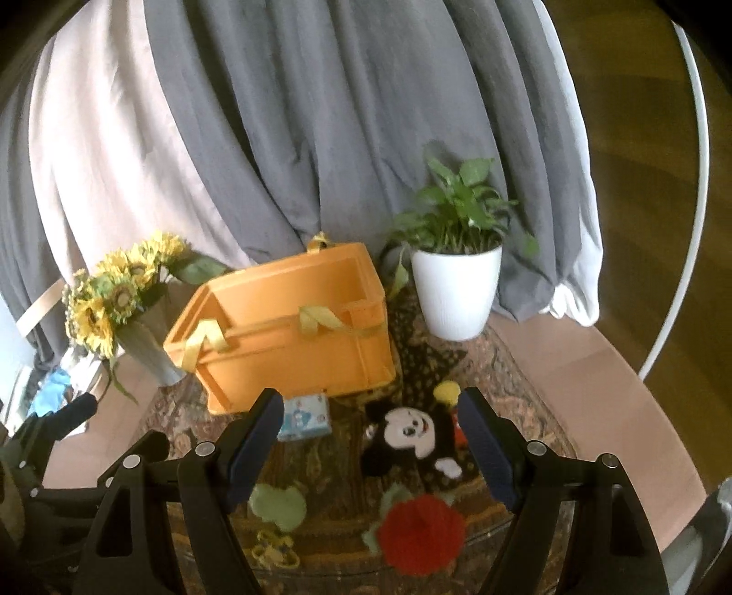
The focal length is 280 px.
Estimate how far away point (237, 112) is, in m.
0.35
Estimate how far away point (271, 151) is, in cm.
38.5
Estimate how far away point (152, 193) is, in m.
0.37
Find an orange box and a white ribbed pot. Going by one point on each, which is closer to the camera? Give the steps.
Orange box: pixel (255, 304), depth ≈ 46.4 cm
White ribbed pot: pixel (456, 288), depth ≈ 37.1 cm
Comparison: 37.1 < 46.4
Closer to the camera: white ribbed pot
